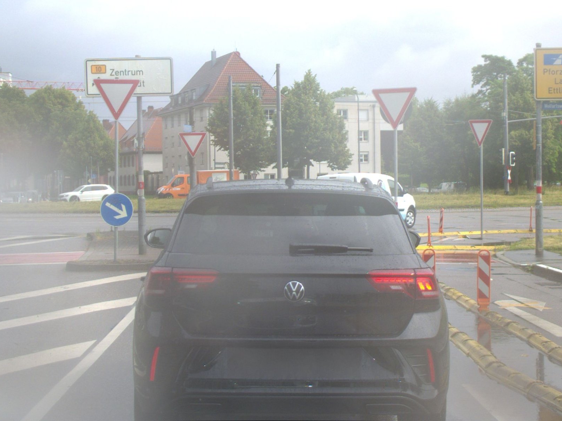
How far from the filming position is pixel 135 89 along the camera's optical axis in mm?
21240

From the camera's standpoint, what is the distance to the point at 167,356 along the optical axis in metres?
6.28

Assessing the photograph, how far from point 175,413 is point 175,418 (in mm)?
27

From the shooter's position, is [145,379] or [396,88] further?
[396,88]

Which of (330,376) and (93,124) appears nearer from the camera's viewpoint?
(330,376)

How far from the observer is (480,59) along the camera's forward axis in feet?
68.9

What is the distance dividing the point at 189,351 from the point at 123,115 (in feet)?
50.0

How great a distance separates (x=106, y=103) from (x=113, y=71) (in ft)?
14.0

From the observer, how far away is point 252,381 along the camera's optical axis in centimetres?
621

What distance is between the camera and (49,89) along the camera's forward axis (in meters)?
25.1

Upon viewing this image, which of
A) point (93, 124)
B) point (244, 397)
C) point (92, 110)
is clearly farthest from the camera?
point (92, 110)

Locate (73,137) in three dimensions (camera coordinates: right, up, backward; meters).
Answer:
(-4.35, 1.53, -25.23)

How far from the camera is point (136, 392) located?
625cm

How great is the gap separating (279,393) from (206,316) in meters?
0.56

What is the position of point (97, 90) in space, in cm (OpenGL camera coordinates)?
(-384, 250, -2514)

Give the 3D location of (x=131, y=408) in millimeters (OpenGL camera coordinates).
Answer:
(-776, -1022, -6226)

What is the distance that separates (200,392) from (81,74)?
64.7ft

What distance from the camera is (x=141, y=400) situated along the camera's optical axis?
20.6 ft

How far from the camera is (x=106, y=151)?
2114 centimetres

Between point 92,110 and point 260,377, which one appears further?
point 92,110

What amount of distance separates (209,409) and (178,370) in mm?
268

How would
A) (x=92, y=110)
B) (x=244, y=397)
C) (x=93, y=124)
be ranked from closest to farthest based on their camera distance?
(x=244, y=397)
(x=93, y=124)
(x=92, y=110)

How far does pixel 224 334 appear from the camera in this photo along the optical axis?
6289 mm
